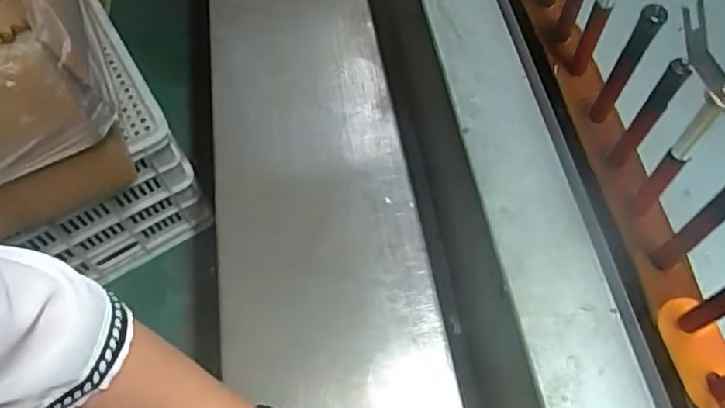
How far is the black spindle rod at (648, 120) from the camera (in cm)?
48.6
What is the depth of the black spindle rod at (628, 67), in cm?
51.0
